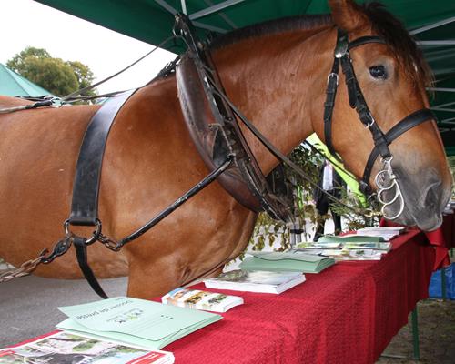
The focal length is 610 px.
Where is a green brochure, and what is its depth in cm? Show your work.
Location: (135, 320)
Opposite edges: (60, 322), (220, 318)
Size in pixels = sqrt((220 - 60)^2 + (322 - 318)^2) = 160 px
Actual size: about 29.9 cm
Depth = focal length * actual size / size in pixels = 610 * 29.9 / 160 = 114.0 cm
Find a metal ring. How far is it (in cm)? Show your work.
Location: (92, 237)
Opposite edges: (63, 227), (100, 233)
Size in pixels = sqrt((100 - 63)^2 + (233 - 227)^2) = 37 px
Actual size: about 9.4 cm
Depth = focal length * actual size / size in pixels = 610 * 9.4 / 37 = 155.0 cm
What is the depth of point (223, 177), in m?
1.511
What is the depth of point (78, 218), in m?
1.556
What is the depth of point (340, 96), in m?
1.541
